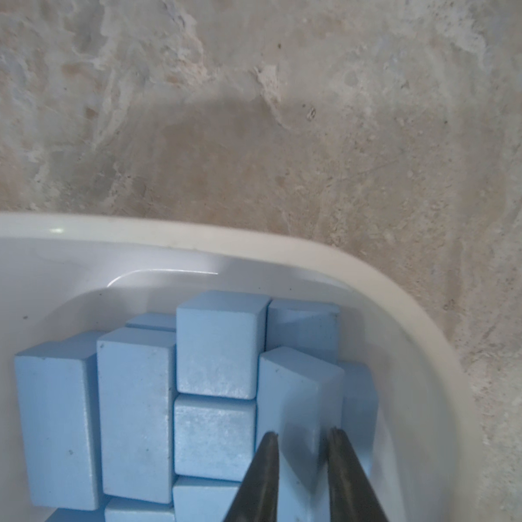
The side offset from the fingertips to the tilted block seen at (295, 383) works out to 0.3 cm to the left.
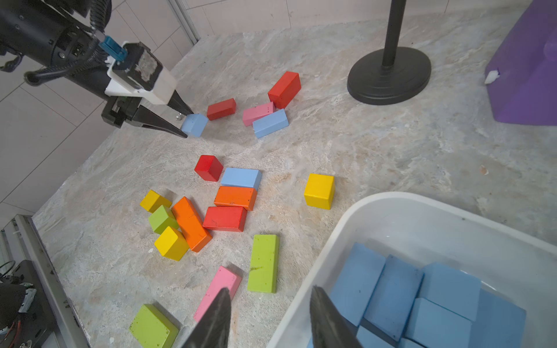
The side offset from the fingertips to the white tub seen at (391, 199) works out to 10.5 cm to the right.
